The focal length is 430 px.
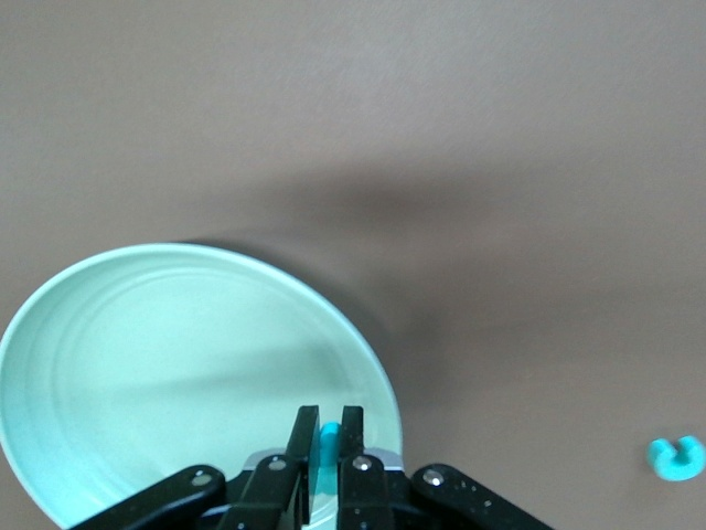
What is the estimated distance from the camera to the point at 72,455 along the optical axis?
23.1 cm

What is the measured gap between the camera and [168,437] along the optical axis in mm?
234

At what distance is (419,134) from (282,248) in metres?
0.081

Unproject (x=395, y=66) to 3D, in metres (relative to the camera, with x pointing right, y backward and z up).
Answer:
(0.016, -0.178, 0.085)

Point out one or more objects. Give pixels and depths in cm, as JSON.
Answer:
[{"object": "teal letter", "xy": [329, 433], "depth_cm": 15.3}, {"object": "green plate", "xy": [166, 364], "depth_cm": 22.0}]

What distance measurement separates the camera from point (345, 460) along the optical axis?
11.9 cm

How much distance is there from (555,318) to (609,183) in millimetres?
67

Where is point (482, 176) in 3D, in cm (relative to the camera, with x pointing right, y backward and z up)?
(5.6, -18.9, 4.2)

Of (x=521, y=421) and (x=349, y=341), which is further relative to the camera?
(x=521, y=421)

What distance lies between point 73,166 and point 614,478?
0.322 metres

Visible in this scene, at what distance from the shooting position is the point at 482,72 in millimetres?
177

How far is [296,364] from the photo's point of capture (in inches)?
8.49

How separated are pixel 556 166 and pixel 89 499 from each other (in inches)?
11.69

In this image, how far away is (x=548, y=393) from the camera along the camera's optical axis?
8.69 inches

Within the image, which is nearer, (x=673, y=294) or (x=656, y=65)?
(x=656, y=65)

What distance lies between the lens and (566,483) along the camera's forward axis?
0.237 meters

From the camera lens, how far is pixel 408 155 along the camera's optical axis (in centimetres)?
18.8

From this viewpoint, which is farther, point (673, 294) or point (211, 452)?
point (211, 452)
